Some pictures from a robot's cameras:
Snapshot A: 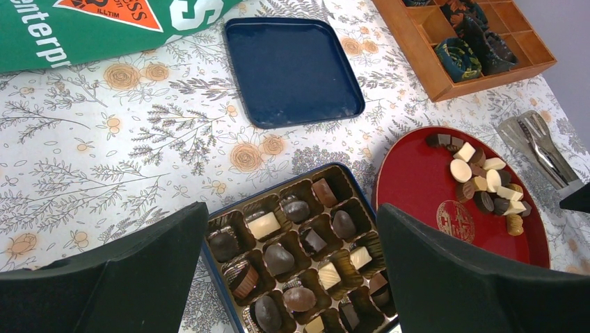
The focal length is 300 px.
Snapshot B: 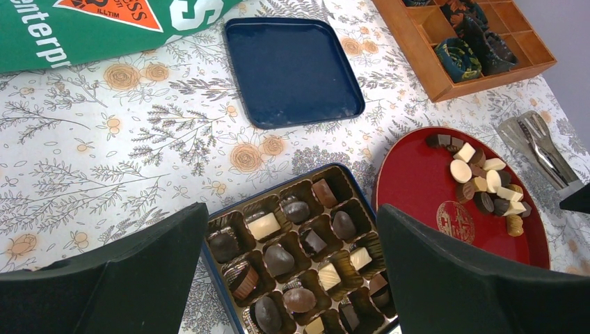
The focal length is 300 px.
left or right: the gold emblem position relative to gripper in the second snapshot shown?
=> right
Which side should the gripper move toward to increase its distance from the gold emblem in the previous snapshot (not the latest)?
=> left
